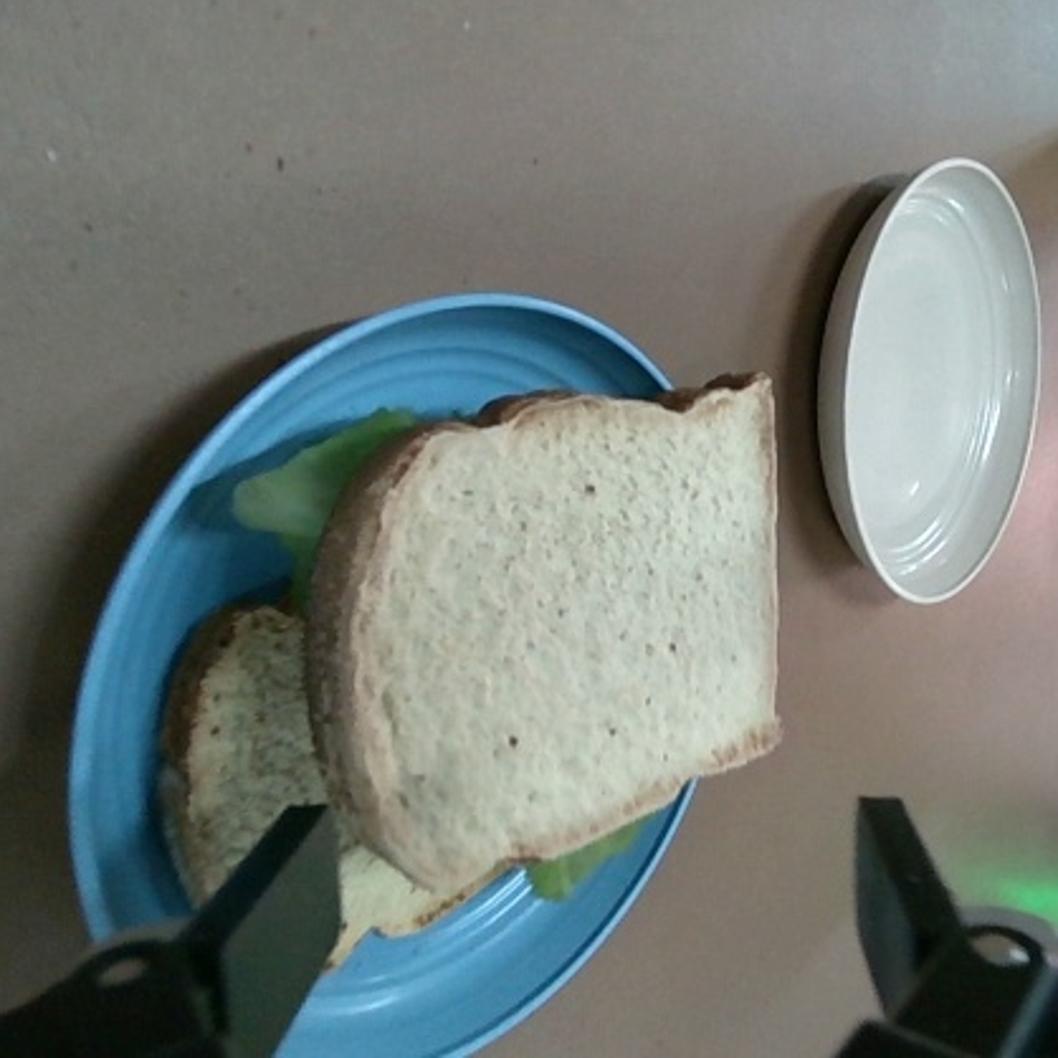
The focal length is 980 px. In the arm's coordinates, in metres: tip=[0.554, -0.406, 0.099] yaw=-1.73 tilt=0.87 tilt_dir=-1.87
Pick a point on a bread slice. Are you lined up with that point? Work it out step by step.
Bread slice: at (545, 583)
Going straight down, the gripper lands at: (426, 746)
Error right in the picture ≈ 0.031 m
Error up in the picture ≈ 0.026 m
Picture right, in the arm's axes = (cos(yaw), sin(yaw)) = (cos(-1.73), sin(-1.73)) = (-0.159, -0.987)
Picture up, in the arm's axes = (-sin(yaw), cos(yaw)) = (0.987, -0.159)
Move = error right × picture right + error up × picture up = 0.031 × (-0.159, -0.987) + 0.026 × (0.987, -0.159) = (0.021, -0.035) m
New position = tip + move = (0.554, -0.406) + (0.021, -0.035) = (0.575, -0.441) m
Length of the move = √(0.021² + (-0.035)²) = 0.041 m
Lined up (within 0.02 m)? 0.041 ≥ 0.02, so no
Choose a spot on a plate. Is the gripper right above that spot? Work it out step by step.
Plate: at (927, 368)
Going straight down, the gripper lands at: (426, 746)
Error right in the picture ≈ 0.331 m
Error up in the picture ≈ 0.044 m
Picture right, in the arm's axes = (cos(yaw), sin(yaw)) = (cos(-1.73), sin(-1.73)) = (-0.159, -0.987)
Picture up, in the arm's axes = (-sin(yaw), cos(yaw)) = (0.987, -0.159)
Move = error right × picture right + error up × picture up = 0.331 × (-0.159, -0.987) + 0.044 × (0.987, -0.159) = (-0.009, -0.334) m
New position = tip + move = (0.554, -0.406) + (-0.009, -0.334) = (0.545, -0.740) m
Length of the move = √((-0.009)² + (-0.334)²) = 0.334 m
Lined up (within 0.02 m)? 0.334 ≥ 0.02, so no
